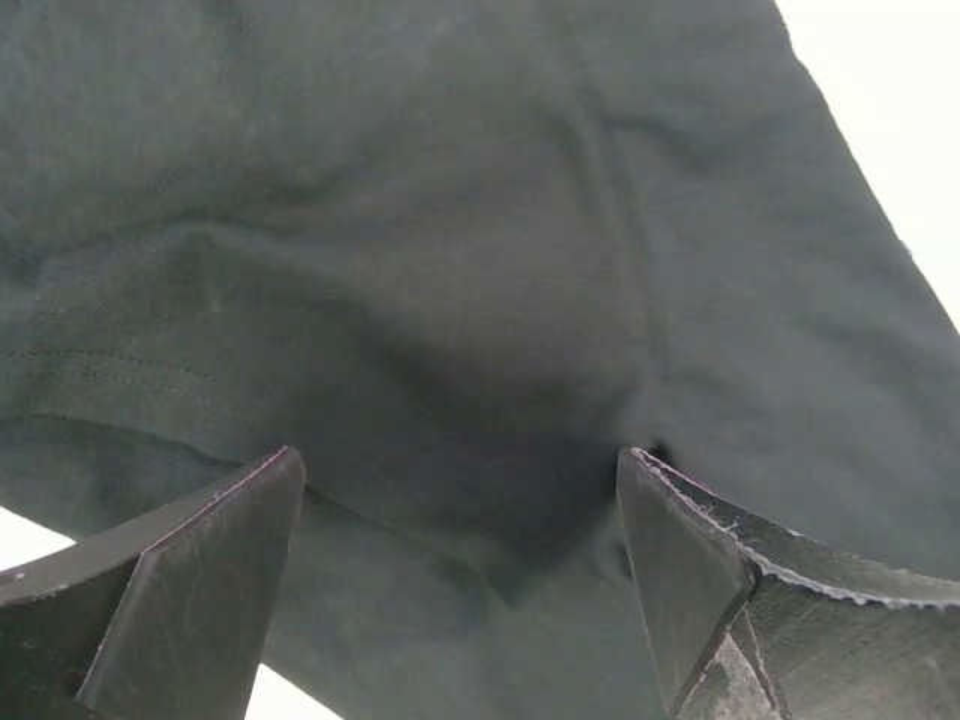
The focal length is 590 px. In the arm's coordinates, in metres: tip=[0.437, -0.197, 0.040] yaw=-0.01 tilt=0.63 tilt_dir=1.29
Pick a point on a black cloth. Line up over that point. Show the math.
Black cloth: pixel (461, 248)
Going straight down, the gripper lands at: (450, 442)
Gap right in the picture ≈ 0.003 m
Gap up in the picture ≈ 0.052 m
Picture right, in the arm's axes = (cos(yaw), sin(yaw)) = (cos(-0.01), sin(-0.01)) = (1.000, -0.010)
Picture up, in the arm's axes = (-sin(yaw), cos(yaw)) = (0.010, 1.000)
Move = gap right · picture right + gap up · picture up = 0.003 · (1.000, -0.010) + 0.052 · (0.010, 1.000) = (0.004, 0.052) m
New position = tip + move = (0.437, -0.197) + (0.004, 0.052) = (0.441, -0.145) m
Distance to move = √(0.004² + 0.052²) = 0.052 m
Lined up before moving (within 0.02 m)? 0.052 ≥ 0.02, so no
